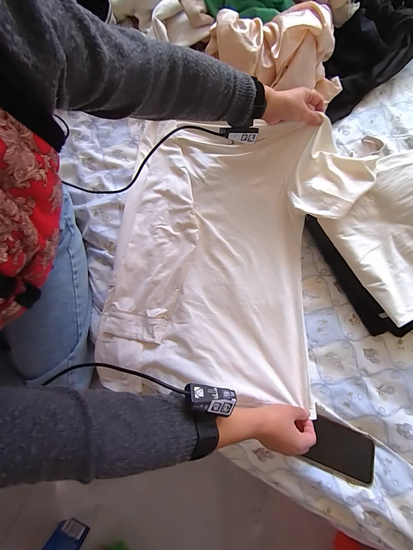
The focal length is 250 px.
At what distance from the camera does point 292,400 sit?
0.51 m

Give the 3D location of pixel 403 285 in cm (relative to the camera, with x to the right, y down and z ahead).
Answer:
(37.7, 1.9, 48.8)

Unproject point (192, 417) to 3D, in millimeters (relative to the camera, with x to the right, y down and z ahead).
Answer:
(-19, 192, 359)

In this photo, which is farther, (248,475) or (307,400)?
(248,475)

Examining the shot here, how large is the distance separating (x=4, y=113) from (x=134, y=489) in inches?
55.86

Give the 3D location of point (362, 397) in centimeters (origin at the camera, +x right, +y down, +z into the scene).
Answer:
(31.2, 24.4, 52.5)

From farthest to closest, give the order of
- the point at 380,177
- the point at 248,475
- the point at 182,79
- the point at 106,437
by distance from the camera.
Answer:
the point at 248,475 → the point at 380,177 → the point at 182,79 → the point at 106,437

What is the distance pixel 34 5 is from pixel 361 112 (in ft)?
2.26

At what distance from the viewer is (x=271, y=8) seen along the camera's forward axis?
0.52 metres

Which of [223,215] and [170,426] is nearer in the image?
[170,426]

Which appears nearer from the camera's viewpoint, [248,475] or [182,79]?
[182,79]

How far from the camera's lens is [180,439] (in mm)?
336

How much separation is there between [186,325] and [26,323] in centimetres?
30.0

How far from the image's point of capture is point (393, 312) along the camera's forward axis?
47.3 centimetres

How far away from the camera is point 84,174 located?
577 millimetres

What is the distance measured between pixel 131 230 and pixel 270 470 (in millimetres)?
548

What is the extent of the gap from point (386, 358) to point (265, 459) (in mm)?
314

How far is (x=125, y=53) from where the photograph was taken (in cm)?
25.5

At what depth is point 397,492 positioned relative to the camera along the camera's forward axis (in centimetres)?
48.8

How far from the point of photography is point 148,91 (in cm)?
29.5

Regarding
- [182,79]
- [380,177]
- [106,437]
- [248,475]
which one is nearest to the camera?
[106,437]

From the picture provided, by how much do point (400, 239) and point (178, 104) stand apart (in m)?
0.48

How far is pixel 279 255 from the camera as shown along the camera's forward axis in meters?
0.56
